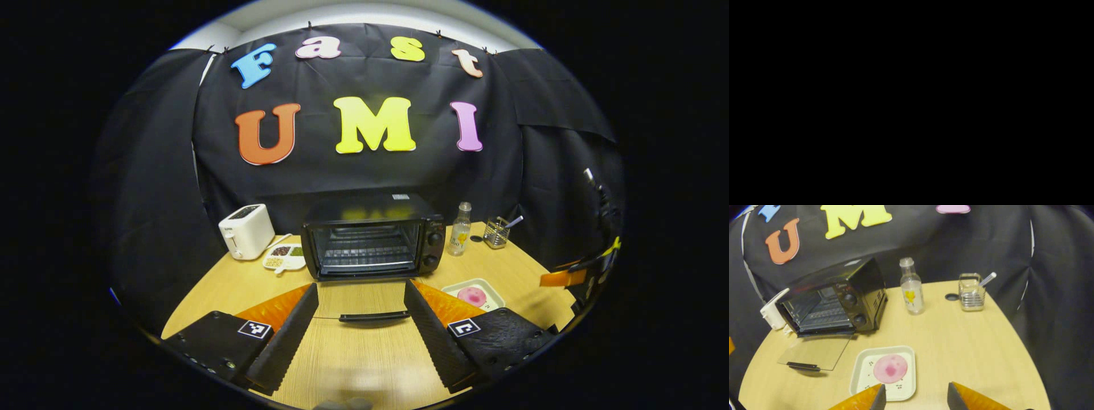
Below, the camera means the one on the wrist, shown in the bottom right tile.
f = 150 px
the white tray at pixel (x=908, y=389) depth from viewpoint = 25.0 centimetres
distance point (x=901, y=262) to the white tray at pixel (x=908, y=389) = 35.5 centimetres
distance from camera to point (x=1015, y=380) = 21.3 centimetres
farther from lens, point (x=974, y=381) or point (x=946, y=301) = point (x=946, y=301)
